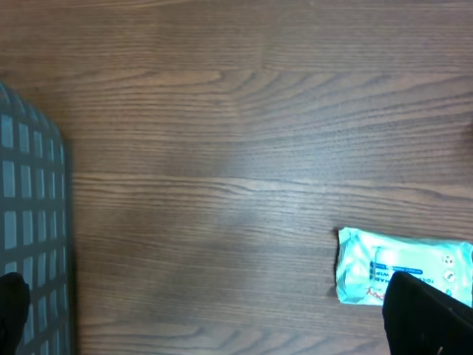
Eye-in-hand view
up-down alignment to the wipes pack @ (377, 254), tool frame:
13 centimetres down
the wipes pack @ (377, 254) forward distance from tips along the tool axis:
18 centimetres
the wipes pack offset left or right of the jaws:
18 centimetres right
